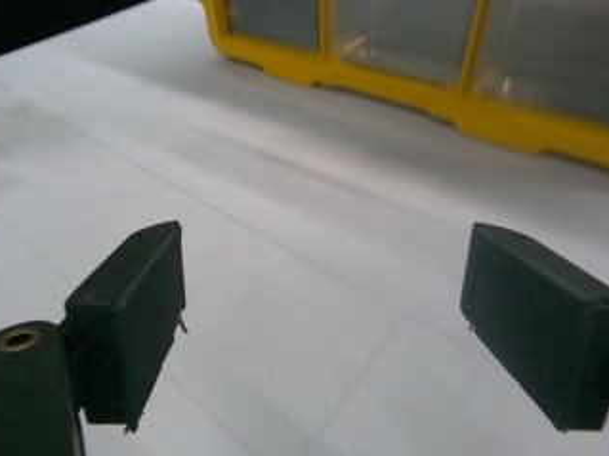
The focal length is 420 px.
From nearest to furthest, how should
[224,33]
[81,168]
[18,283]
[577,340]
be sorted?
[577,340] → [18,283] → [81,168] → [224,33]

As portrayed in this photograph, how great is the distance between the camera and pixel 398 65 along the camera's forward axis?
0.330 m

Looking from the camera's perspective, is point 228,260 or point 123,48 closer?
point 228,260

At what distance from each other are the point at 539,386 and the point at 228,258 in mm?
181

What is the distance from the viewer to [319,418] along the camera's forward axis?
0.567 feet

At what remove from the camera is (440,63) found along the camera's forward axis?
1.014 ft

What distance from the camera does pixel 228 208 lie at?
26.8 centimetres

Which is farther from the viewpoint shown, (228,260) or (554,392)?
(228,260)

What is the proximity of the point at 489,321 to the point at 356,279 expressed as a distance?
13.0 cm

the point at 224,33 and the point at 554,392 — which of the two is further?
the point at 224,33

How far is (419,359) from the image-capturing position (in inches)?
7.49

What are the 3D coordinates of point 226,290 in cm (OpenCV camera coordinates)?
(-4.2, 3.4, 22.1)

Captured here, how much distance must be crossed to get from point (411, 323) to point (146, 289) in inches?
6.12

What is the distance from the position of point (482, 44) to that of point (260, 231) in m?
0.195

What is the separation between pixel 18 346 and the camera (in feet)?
0.203

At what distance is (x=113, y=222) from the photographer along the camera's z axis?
0.264 m

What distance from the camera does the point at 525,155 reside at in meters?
0.293

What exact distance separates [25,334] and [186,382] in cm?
13.3

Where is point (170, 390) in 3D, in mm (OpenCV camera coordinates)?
(-60, 73, 183)

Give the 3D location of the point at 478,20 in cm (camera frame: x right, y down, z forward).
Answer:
(11.2, -13.5, 27.3)

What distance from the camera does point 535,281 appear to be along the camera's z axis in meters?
0.080

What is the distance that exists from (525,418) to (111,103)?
392 millimetres

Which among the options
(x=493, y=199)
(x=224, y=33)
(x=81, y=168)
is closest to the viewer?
(x=493, y=199)
